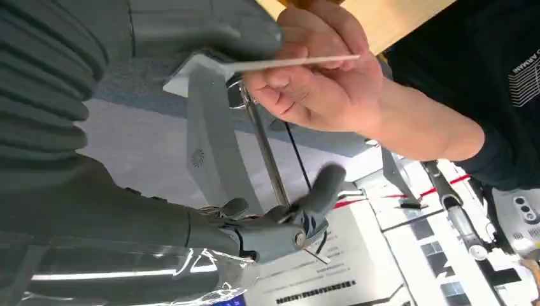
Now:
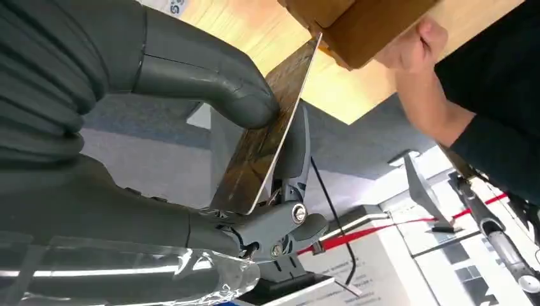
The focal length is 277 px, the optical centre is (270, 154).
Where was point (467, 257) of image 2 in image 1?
[431, 233]
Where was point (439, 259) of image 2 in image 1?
[406, 233]
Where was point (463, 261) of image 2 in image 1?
[428, 236]
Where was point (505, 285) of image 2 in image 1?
[461, 257]
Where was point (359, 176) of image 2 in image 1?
[336, 153]
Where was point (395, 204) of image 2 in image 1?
[370, 182]
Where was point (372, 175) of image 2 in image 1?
[349, 152]
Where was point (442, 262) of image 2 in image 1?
[409, 236]
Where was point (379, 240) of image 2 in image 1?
[351, 214]
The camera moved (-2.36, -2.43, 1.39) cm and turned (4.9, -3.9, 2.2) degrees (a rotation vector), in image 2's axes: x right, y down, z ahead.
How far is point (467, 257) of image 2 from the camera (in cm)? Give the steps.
Match in image 1: (431, 233)
Lens distortion: small
Without the rotation = (431, 233) rotated by (-4.9, 3.9, -2.2) degrees = (466, 256)
Parallax in x = 466 − 467 = -1 px, too small to triangulate
Depth ≈ 449.6 cm
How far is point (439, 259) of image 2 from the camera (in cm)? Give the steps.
Match in image 1: (406, 233)
Lens distortion: small
Without the rotation = (406, 233) rotated by (-4.9, 3.9, -2.2) degrees = (438, 257)
Parallax in y = 257 − 259 = -2 px, too small to triangulate
Depth ≈ 473.8 cm
